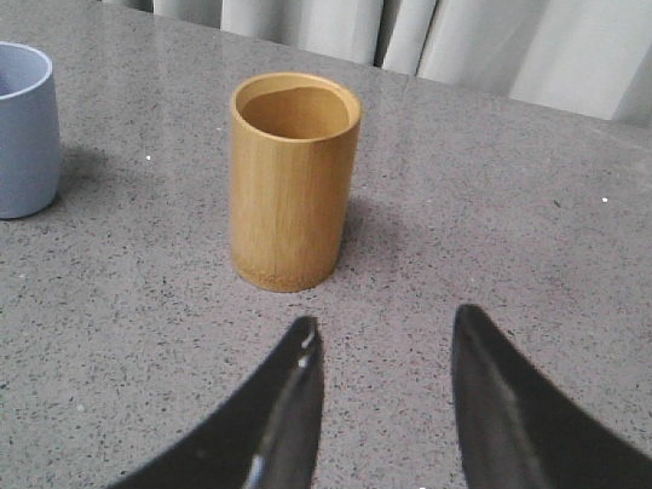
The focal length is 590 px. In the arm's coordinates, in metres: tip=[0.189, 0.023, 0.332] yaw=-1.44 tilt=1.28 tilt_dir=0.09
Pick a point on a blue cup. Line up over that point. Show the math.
Blue cup: pixel (30, 151)
Where the gripper would land: below the image
Error right in the image ≈ -0.220 m
Error up in the image ≈ 0.257 m
Image right, in the arm's axes = (cos(yaw), sin(yaw)) = (cos(-1.44), sin(-1.44)) = (0.130, -0.991)
Image up, in the arm's axes = (-sin(yaw), cos(yaw)) = (0.991, 0.130)
Move = error right × image right + error up × image up = -0.220 × (0.130, -0.991) + 0.257 × (0.991, 0.130) = (0.226, 0.251) m
Target = tip + move = (0.189, 0.023) + (0.226, 0.251) = (0.415, 0.274) m
Distance to move = √(0.226² + 0.251²) = 0.338 m
Lined up before moving (within 0.02 m)? 0.338 ≥ 0.02, so no
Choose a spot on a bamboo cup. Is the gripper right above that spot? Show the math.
Bamboo cup: pixel (294, 121)
Where the gripper would land: below the image
Error right in the image ≈ -0.052 m
Error up in the image ≈ 0.285 m
Image right, in the arm's axes = (cos(yaw), sin(yaw)) = (cos(-1.44), sin(-1.44)) = (0.130, -0.991)
Image up, in the arm's axes = (-sin(yaw), cos(yaw)) = (0.991, 0.130)
Move = error right × image right + error up × image up = -0.052 × (0.130, -0.991) + 0.285 × (0.991, 0.130) = (0.276, 0.089) m
Target = tip + move = (0.189, 0.023) + (0.276, 0.089) = (0.465, 0.112) m
Distance to move = √(0.276² + 0.089²) = 0.290 m
Lined up (within 0.02 m)? 0.290 ≥ 0.02, so no
